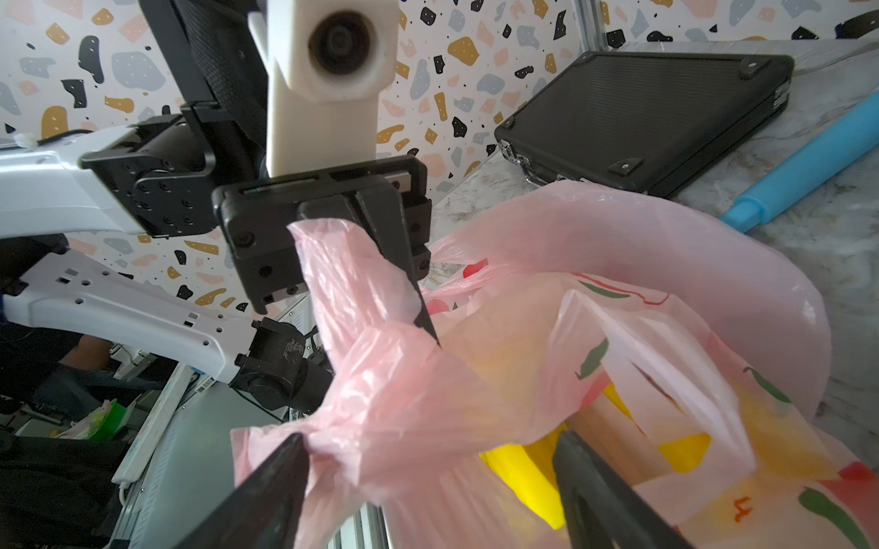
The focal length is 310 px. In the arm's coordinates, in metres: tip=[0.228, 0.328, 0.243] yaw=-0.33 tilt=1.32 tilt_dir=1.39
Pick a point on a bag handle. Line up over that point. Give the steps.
Bag handle: at (342, 271)
Spot straight below the gripper: (573, 541)
Offset right in the picture ≈ -0.013 m
Offset up in the picture ≈ 0.043 m
Picture right, in the arm's axes = (cos(yaw), sin(yaw)) = (cos(-0.33), sin(-0.33)) = (0.946, -0.324)
Picture up, in the arm's axes = (-sin(yaw), cos(yaw)) = (0.324, 0.946)
Move = offset right × picture right + offset up × picture up = -0.013 × (0.946, -0.324) + 0.043 × (0.324, 0.946) = (0.002, 0.045) m
Goal = tip + move = (0.228, 0.328) + (0.002, 0.045) = (0.230, 0.373) m
Length of the move = √(0.002² + 0.045²) = 0.045 m
Lined up before moving (within 0.02 m)? 0.045 ≥ 0.02, so no
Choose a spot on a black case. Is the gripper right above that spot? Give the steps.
Black case: at (642, 109)
Spot straight below the gripper: (573, 541)
Offset right in the picture ≈ 0.207 m
Offset up in the picture ≈ 0.366 m
Picture right, in the arm's axes = (cos(yaw), sin(yaw)) = (cos(-0.33), sin(-0.33)) = (0.946, -0.324)
Picture up, in the arm's axes = (-sin(yaw), cos(yaw)) = (0.324, 0.946)
Move = offset right × picture right + offset up × picture up = 0.207 × (0.946, -0.324) + 0.366 × (0.324, 0.946) = (0.314, 0.279) m
Goal = tip + move = (0.228, 0.328) + (0.314, 0.279) = (0.542, 0.607) m
Length of the move = √(0.314² + 0.279²) = 0.420 m
Lined up (within 0.02 m)? 0.420 ≥ 0.02, so no
